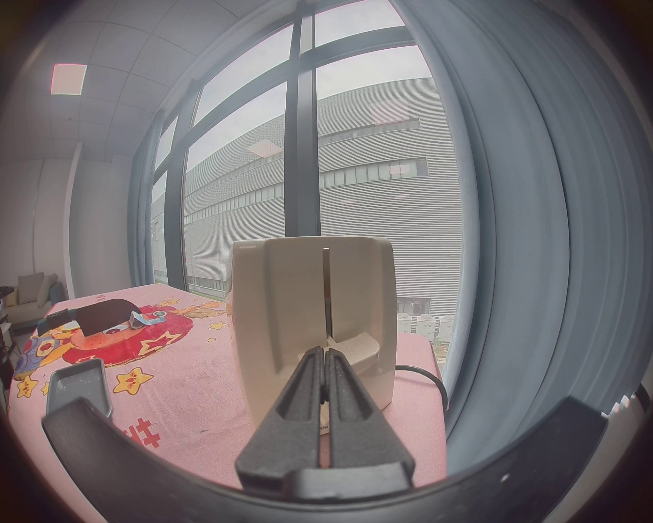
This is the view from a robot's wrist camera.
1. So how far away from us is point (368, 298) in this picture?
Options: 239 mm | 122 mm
122 mm
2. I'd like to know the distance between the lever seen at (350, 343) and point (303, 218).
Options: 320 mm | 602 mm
602 mm
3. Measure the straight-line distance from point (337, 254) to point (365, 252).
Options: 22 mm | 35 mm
22 mm
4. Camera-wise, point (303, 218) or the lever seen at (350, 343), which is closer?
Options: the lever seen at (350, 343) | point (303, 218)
the lever seen at (350, 343)
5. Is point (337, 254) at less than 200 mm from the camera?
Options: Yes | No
Yes
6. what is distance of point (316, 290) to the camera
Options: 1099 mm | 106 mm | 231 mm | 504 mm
106 mm
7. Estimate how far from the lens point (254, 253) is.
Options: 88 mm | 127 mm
88 mm
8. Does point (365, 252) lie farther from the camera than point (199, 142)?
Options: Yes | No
No
